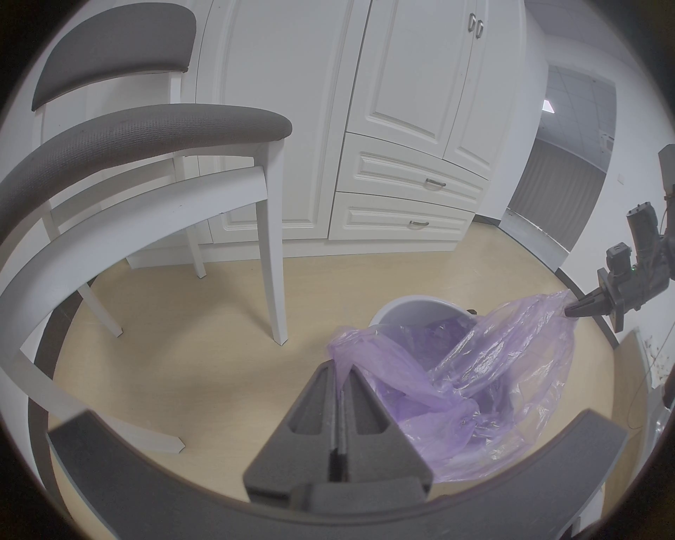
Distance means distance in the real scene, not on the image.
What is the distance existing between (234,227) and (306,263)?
0.282 meters

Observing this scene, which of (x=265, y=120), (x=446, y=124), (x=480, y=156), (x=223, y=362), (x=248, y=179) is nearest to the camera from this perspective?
(x=265, y=120)

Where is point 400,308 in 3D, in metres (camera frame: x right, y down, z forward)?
(0.095, 0.056, 0.262)

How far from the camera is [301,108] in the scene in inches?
14.42

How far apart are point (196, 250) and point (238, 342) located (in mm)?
314

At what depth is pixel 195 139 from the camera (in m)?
0.086

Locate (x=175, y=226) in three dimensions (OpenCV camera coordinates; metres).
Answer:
(-0.133, -0.036, 0.116)

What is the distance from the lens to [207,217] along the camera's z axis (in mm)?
141

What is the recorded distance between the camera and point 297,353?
0.406 m

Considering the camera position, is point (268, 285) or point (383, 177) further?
point (383, 177)

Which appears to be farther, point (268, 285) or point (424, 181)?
point (424, 181)

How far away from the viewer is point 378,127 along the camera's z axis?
1.464ft

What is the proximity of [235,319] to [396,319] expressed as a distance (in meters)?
0.404

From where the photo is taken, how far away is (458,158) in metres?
0.574

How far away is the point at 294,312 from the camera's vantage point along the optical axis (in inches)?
19.62

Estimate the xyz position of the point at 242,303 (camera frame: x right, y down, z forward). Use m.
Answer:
(-0.274, 0.094, 0.484)

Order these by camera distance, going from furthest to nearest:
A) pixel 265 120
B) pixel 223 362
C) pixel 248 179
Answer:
1. pixel 223 362
2. pixel 248 179
3. pixel 265 120

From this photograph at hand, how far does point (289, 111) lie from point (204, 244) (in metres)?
0.484

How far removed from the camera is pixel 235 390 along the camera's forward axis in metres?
0.308

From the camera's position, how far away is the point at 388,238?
752 mm

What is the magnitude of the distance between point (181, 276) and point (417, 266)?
0.939 meters

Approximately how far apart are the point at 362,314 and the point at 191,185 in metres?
0.499

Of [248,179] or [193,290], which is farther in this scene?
[193,290]
